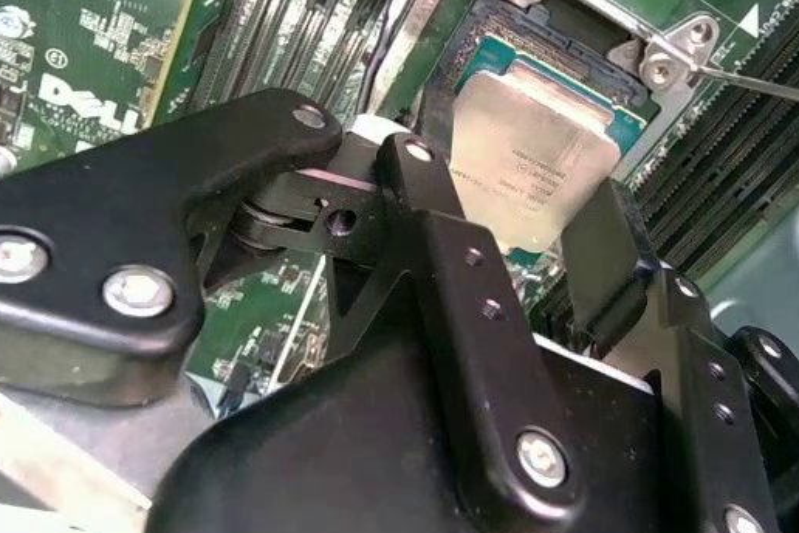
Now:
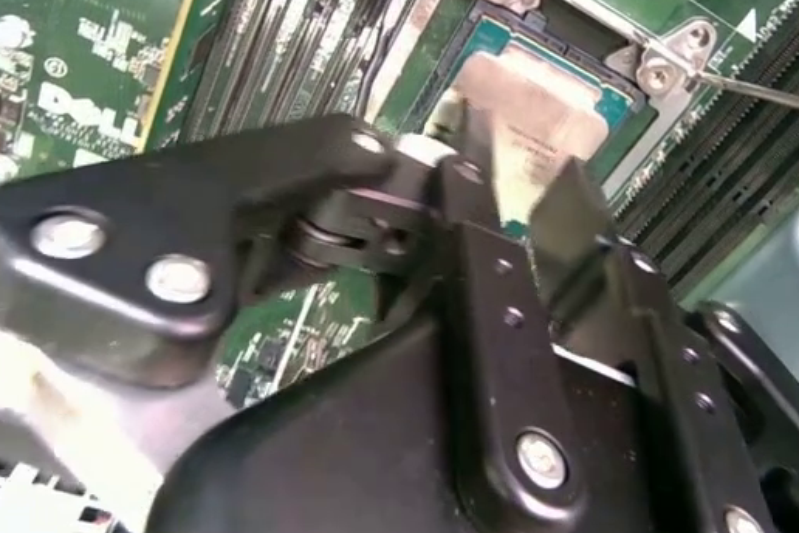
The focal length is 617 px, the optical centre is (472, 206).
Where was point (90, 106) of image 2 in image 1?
[91, 97]
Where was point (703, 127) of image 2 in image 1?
[705, 123]
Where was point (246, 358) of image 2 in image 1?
[246, 352]
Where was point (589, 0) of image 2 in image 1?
out of view
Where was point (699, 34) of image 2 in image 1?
[701, 30]
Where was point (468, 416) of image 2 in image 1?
on the gripper
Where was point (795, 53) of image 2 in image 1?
[797, 49]
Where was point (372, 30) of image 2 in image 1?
[375, 23]
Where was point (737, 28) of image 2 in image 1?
[740, 24]
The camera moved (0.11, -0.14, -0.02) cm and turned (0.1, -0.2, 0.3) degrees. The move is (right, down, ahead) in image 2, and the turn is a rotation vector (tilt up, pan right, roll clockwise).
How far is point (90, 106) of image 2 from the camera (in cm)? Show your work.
Match in image 1: (91, 97)
Lens distortion: small
With the camera's turn undone = (91, 97) rotated by (-0.1, 0.2, -0.3) degrees = (94, 100)
Parallax in y = 100 − 106 = -6 px, too small to triangulate
Estimated depth ≈ 16.2 cm
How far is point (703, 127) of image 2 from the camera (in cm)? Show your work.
Match in image 1: (705, 123)
Lens distortion: small
With the camera's turn undone = (705, 123) rotated by (-0.1, 0.2, -0.3) degrees = (707, 123)
Parallax in x = 707 − 703 = 4 px, too small to triangulate
Estimated depth ≈ 16.8 cm
